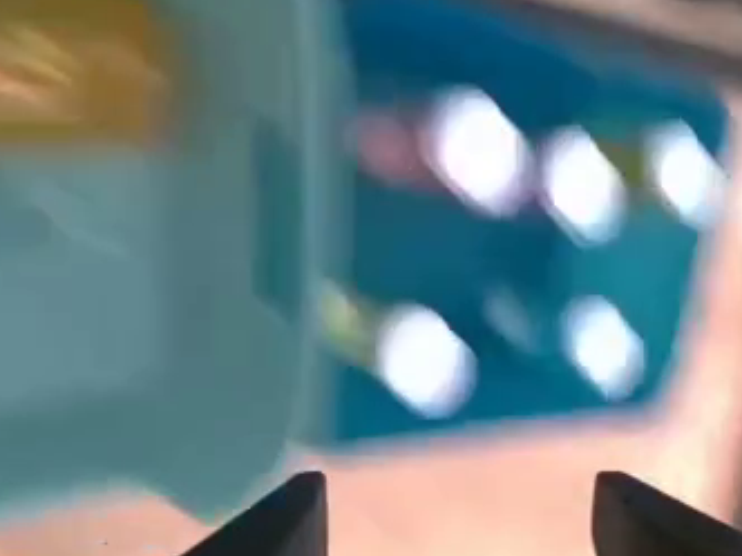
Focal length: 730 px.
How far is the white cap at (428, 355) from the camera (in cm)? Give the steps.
Actual size ~ 2.6 cm
Edge pixels: (392, 392), (452, 332)
Size in the image = sqrt((452 - 392)**2 + (392 - 332)**2) = 85 px
Distance = focal length * actual size / size in the image = 730 * 2.6 / 85 = 22.3 cm
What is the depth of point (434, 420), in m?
0.237
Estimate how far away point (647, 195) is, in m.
0.279
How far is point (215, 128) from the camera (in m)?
0.191
